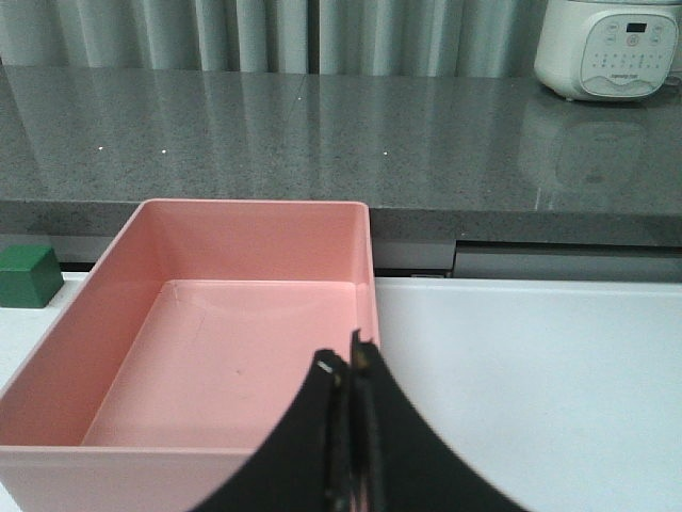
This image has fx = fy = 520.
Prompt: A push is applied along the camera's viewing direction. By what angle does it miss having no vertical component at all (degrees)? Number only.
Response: 32

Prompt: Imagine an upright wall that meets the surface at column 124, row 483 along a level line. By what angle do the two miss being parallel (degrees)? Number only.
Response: 4

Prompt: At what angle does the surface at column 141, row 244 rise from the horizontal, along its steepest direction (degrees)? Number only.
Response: 86

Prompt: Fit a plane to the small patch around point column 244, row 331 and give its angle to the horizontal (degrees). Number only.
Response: 0

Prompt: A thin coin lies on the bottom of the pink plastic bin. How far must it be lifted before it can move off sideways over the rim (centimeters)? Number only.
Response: 9.9

